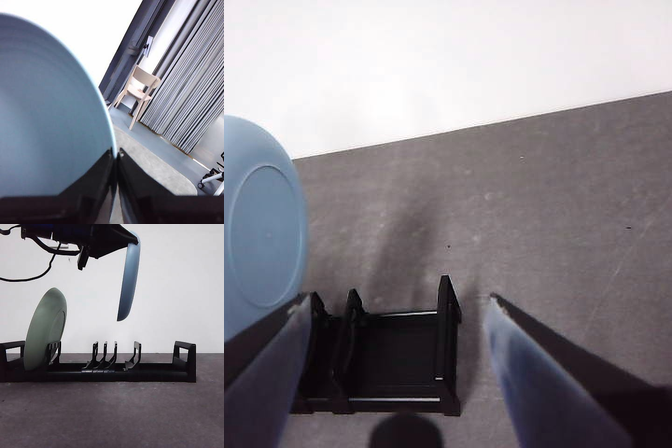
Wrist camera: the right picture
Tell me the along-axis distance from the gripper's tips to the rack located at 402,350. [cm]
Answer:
Something like 28.7 cm.
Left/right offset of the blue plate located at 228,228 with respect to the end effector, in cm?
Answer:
That's 12.3 cm to the left.
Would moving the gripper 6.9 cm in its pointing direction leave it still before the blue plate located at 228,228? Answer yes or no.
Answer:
Yes.
